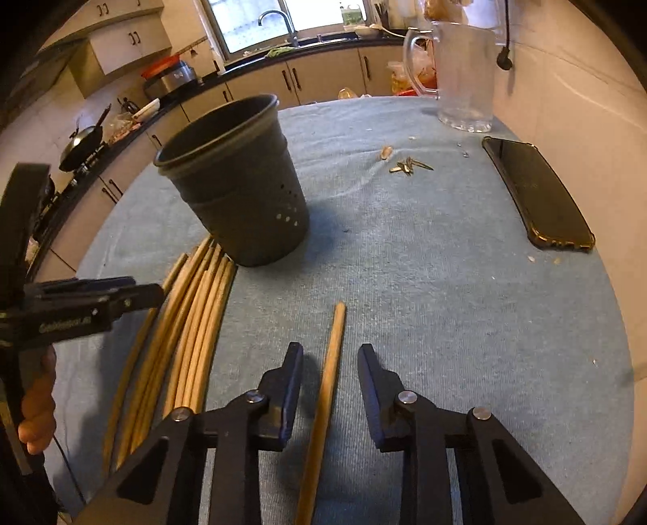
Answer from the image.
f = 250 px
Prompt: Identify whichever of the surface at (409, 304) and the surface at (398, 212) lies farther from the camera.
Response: surface at (398, 212)

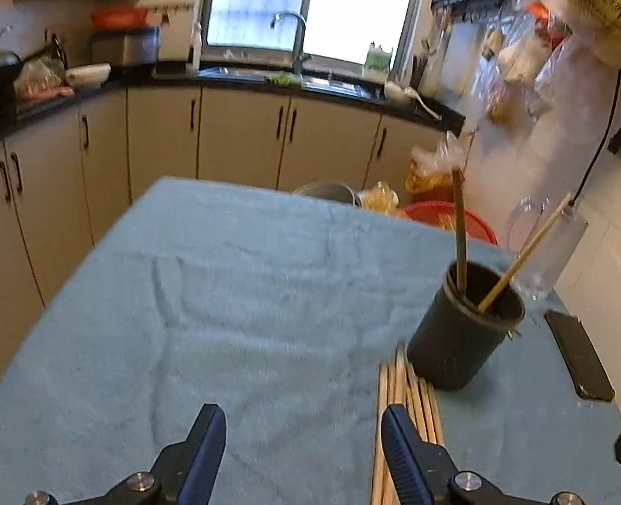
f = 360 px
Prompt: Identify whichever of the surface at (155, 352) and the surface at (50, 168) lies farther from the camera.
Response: surface at (50, 168)

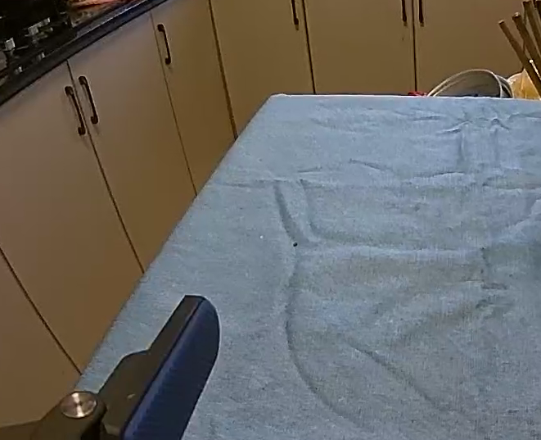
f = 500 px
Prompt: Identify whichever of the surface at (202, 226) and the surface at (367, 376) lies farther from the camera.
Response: surface at (202, 226)

